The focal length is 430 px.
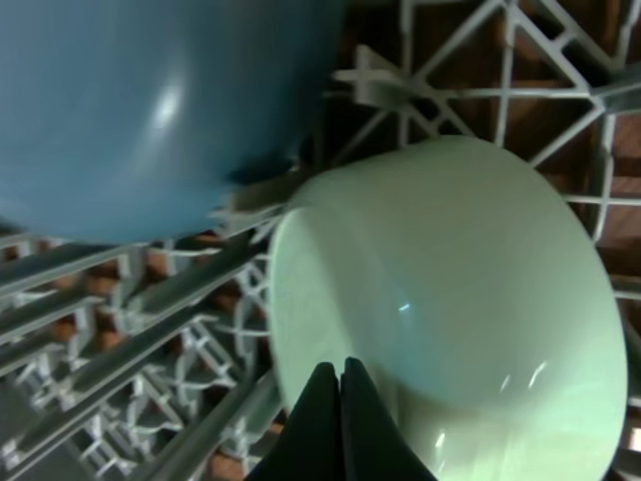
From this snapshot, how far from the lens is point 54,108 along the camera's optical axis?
0.410 feet

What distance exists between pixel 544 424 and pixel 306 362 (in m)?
0.069

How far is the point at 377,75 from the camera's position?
4.03 inches

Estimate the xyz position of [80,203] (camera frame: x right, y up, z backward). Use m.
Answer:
(-0.077, 0.012, -0.140)

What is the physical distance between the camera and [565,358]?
98mm

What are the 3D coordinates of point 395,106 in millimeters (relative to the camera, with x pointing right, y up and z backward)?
(30, 52, -169)

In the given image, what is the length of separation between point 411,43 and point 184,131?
0.324 ft

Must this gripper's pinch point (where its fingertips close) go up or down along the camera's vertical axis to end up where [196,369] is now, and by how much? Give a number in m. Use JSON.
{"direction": "down", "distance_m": 0.038}

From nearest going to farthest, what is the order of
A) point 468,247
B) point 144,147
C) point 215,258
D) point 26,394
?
point 468,247
point 144,147
point 215,258
point 26,394

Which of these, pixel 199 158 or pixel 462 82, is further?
pixel 462 82

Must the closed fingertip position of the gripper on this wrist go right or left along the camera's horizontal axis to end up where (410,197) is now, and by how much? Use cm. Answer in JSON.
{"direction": "right", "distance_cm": 2.1}

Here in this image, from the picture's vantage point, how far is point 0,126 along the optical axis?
134 mm

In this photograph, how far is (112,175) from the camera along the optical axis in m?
0.130

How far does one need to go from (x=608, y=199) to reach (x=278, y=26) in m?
0.131

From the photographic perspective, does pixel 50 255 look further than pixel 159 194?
Yes

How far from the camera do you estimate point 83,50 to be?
115 millimetres

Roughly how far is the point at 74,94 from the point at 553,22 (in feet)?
0.527

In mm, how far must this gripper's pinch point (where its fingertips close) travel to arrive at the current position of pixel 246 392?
145

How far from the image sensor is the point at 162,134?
4.76 inches

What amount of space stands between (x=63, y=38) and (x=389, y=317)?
11.2 centimetres

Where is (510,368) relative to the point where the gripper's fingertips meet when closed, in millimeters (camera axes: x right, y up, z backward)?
(40, 6, 0)

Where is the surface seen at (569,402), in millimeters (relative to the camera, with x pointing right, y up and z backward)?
(57, -37, -98)

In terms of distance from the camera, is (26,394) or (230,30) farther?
(26,394)

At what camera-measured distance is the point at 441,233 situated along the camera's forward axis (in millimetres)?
103

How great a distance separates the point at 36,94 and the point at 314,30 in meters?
0.082

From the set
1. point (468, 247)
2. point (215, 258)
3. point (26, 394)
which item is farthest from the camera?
point (26, 394)

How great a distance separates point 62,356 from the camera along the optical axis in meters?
0.288
